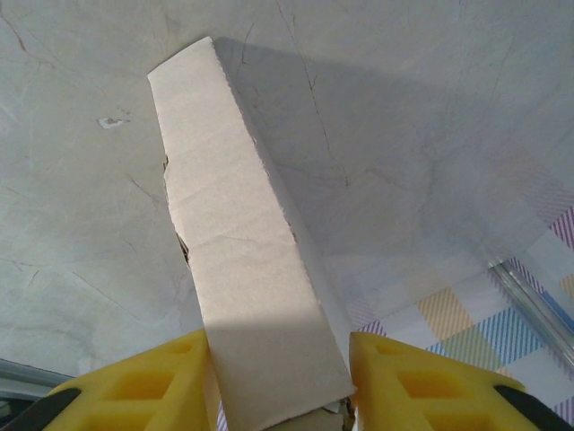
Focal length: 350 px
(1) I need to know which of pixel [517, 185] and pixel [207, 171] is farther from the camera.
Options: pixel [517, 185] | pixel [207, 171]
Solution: pixel [517, 185]
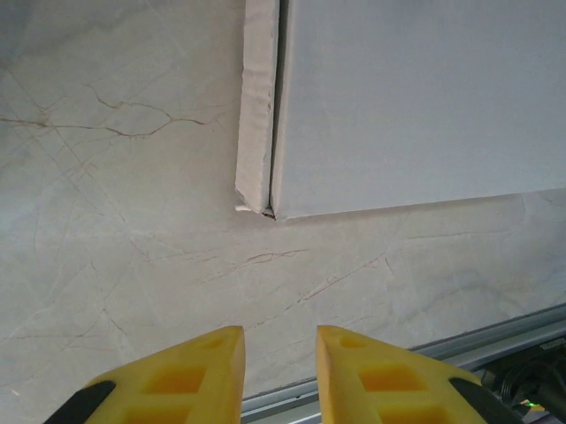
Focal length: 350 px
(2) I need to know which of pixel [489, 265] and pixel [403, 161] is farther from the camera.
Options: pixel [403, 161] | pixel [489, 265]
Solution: pixel [489, 265]
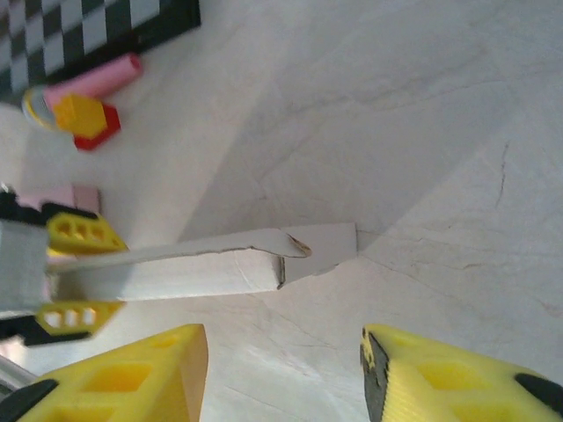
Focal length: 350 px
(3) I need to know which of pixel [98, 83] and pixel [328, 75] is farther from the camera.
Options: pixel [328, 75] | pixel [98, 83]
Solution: pixel [98, 83]
